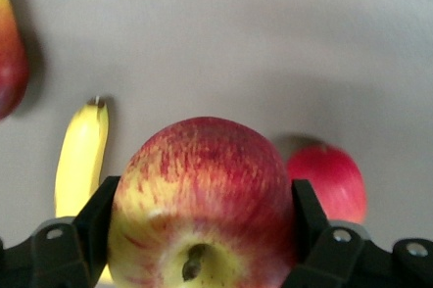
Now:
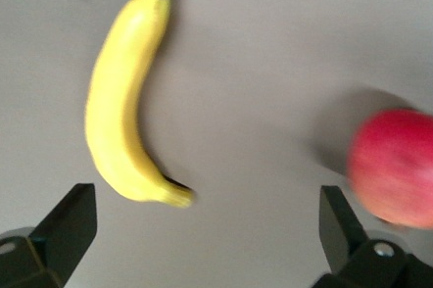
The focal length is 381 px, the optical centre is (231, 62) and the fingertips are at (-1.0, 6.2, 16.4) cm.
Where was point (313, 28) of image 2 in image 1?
[231, 98]
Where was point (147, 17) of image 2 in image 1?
[92, 127]
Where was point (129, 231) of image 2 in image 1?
out of view
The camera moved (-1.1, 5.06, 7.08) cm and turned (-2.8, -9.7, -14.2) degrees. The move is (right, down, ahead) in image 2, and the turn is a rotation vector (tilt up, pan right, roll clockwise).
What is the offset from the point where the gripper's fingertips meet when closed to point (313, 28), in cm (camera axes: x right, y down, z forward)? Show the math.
In image 1: (231, 98)
Lens distortion: small
Corrected for the turn = (231, 98) rotated by (2.8, 9.7, 14.2) degrees = (289, 87)
Disparity in y = 87 - 28 = 59 px
Pixels from centre = 87 - 62 = 25 px
Depth = (focal length × move down - pixels from centre × move ahead) / disparity = (381 × 5.06 - 25 × 7.08) / 59 = (1927.86 - 177) / 59 = 1750.86 / 59 = 29.7 cm
Right of the camera = (x - centre x) × depth / focal length = (313 - 231) × 29.7 / 381 = 6.4 cm
Down from the camera = (y - centre y) × depth / focal length = (28 - 62) × 29.7 / 381 = -2.7 cm
From the fingertips = (right, down, depth) - fingertips = (6.4, -2.7, 29.7) - (-1.0, 6.2, 16.4) = (7.4, -8.9, 13.3) cm
Between the fingers? no
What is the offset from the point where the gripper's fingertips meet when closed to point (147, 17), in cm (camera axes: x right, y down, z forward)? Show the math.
In image 1: (92, 127)
Lens distortion: small
Corrected for the turn = (92, 127) rotated by (2.8, 9.7, 14.2) degrees = (153, 79)
Disparity in y = 79 - 17 = 62 px
Pixels from centre = 79 - 62 = 17 px
Depth = (focal length × move down - pixels from centre × move ahead) / disparity = (381 × 5.06 - 17 × 7.08) / 62 = (1927.86 - 120.36) / 62 = 1807.5 / 62 = 29.2 cm
Right of the camera = (x - centre x) × depth / focal length = (147 - 231) × 29.2 / 381 = -6.4 cm
Down from the camera = (y - centre y) × depth / focal length = (17 - 62) × 29.2 / 381 = -3.4 cm
From the fingertips = (right, down, depth) - fingertips = (-6.4, -3.4, 29.2) - (-1.0, 6.2, 16.4) = (-5.4, -9.6, 12.8) cm
Between the fingers? no
